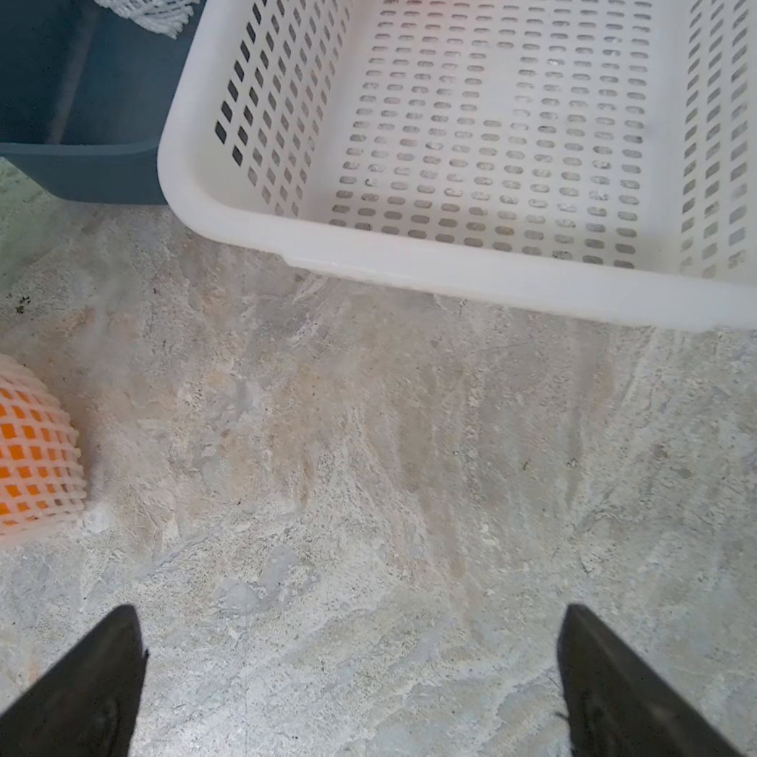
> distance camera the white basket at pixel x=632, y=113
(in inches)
11.2 in, roughly.
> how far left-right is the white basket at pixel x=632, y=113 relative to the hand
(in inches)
From here, 6.6 in right.
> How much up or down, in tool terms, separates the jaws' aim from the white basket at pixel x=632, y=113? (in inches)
2.9 in up.
